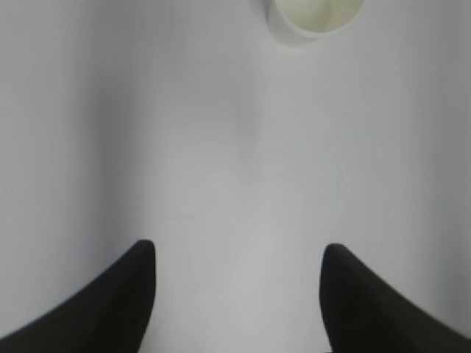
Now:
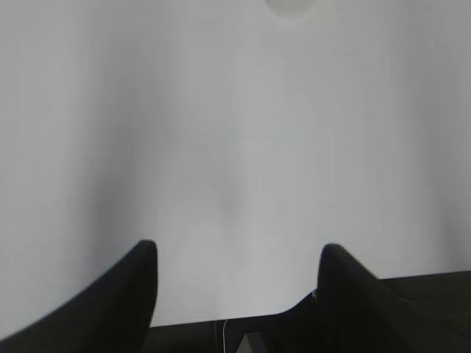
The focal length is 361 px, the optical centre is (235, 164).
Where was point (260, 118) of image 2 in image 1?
[251, 172]
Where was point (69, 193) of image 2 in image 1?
[39, 260]
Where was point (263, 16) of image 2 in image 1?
[258, 42]
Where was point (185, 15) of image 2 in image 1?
[161, 41]
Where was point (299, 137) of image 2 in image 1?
[295, 193]
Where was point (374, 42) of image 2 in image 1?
[391, 75]
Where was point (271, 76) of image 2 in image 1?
[264, 120]
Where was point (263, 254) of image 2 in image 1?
[251, 321]
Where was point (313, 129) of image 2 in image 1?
[311, 183]
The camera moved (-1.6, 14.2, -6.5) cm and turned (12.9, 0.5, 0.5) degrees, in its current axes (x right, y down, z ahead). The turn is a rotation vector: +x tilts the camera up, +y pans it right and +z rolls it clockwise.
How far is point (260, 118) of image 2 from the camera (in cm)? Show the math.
In image 1: (251, 172)
Lens distortion: small
With the camera's turn undone = (251, 172) rotated by (-12.9, -0.5, -0.5) degrees = (249, 255)
Parallax in y = 255 − 118 = 137 px
Pixels from centre = 255 − 164 = 91 px
Depth = (focal length × move down − pixels from centre × move ahead) / parallax = (361 × 14.2 − 91 × (-6.5)) / 137 = (5126.2 − (-591.5)) / 137 = 5717.7 / 137 = 41.7 cm
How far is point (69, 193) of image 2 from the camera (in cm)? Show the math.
In image 1: (39, 260)
Lens distortion: small
With the camera's turn undone = (39, 260) rotated by (-12.9, -0.5, -0.5) degrees = (18, 357)
Parallax in y = 357 − 193 = 164 px
Pixels from centre = 357 − 164 = 193 px
Depth = (focal length × move down − pixels from centre × move ahead) / parallax = (361 × 14.2 − 193 × (-6.5)) / 164 = (5126.2 − (-1254.5)) / 164 = 6380.7 / 164 = 38.9 cm
